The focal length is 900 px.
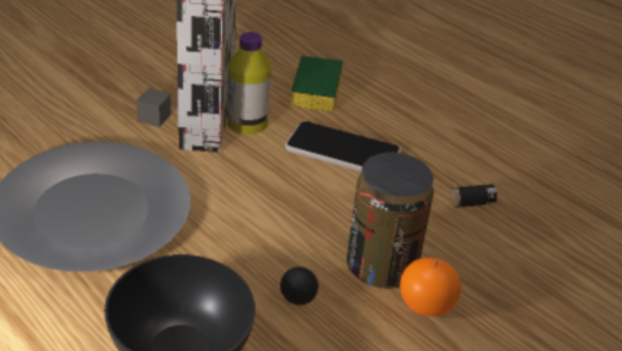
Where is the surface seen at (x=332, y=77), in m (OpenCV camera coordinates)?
(0.031, -0.145, 1.340)

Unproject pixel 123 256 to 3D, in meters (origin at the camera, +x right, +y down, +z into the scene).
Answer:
(-0.218, 0.095, 1.032)

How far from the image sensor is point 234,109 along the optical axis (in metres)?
1.24

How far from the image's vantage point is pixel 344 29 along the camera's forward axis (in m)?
1.52

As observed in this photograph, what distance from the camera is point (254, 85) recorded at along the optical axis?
1215mm

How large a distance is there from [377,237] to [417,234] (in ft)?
0.14

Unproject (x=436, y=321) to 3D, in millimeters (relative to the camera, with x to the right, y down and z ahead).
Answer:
(135, 159, 1017)

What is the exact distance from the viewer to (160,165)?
1.17 m

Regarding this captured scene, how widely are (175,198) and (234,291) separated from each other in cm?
20.5

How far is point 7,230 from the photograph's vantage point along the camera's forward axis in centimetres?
104.9

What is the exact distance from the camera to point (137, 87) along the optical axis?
4.389 feet

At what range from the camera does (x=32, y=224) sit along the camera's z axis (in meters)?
1.07

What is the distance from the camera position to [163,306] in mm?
977

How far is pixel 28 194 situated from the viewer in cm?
111.2

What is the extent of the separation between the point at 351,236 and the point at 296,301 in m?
0.10
